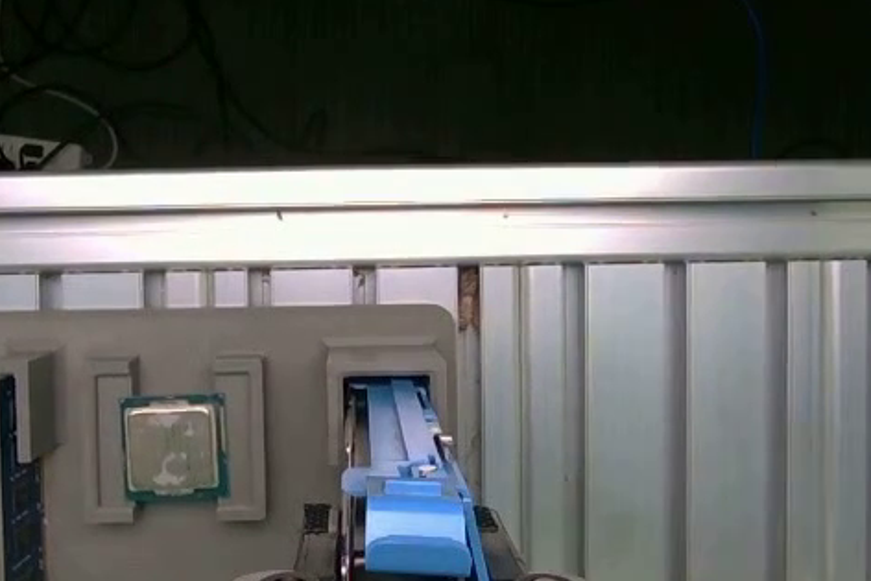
When the grey fixture tray near <272, 338> is moved to the disk, does it go right or left in the photo?
a. left
b. right
=> b
Left or right: which way does the disk travel to reach the processor chip in this shot?
a. right
b. left
=> b
When the processor chip is moved to the grey fixture tray near <272, 338>, is the motion up or down in the image?
a. down
b. up
=> b
depth check: moving the processor chip to the disk, does it go closer to the camera or farther from it?
a. closer
b. farther
=> a
Is the processor chip narrow enough to fit between gripper fingers opened all the way to 2 inches?
a. No
b. Yes
=> b
When the grey fixture tray near <272, 338> is moved to the disk, is the motion up or down in the image?
a. down
b. up
=> a
